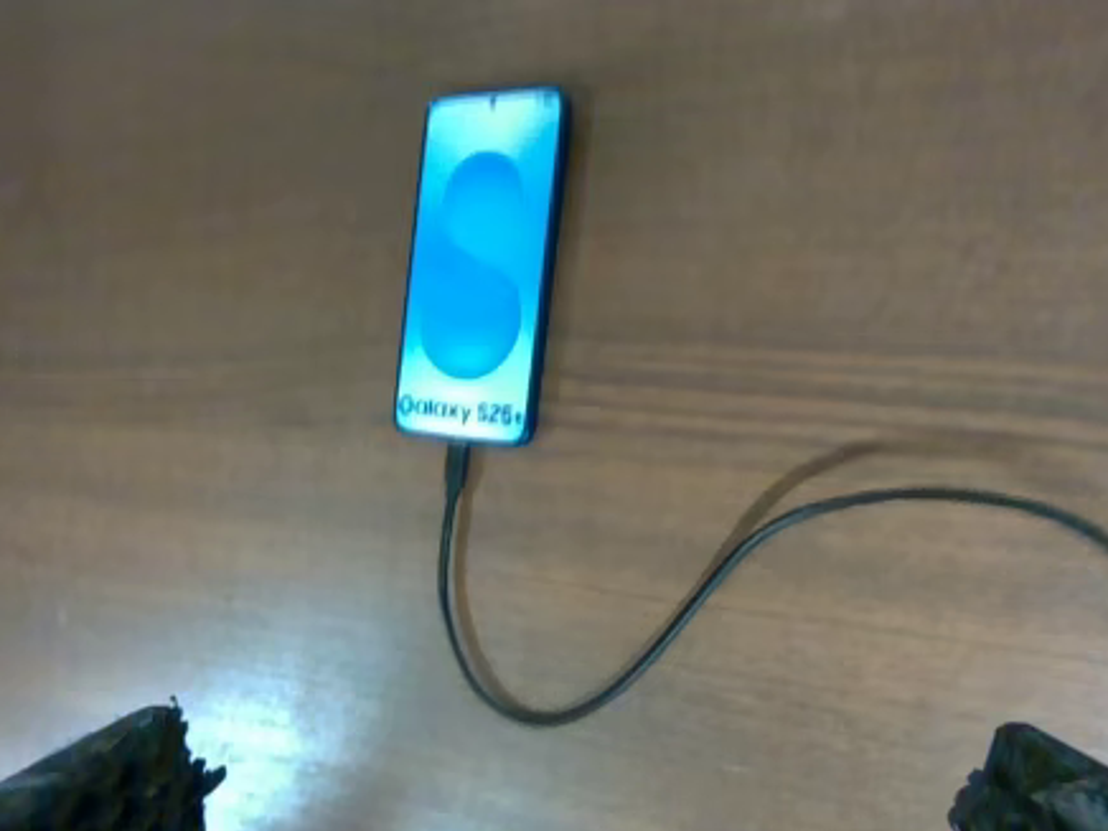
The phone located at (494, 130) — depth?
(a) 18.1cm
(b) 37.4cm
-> (b)
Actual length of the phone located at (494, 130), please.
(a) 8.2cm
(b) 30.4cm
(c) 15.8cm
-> (c)
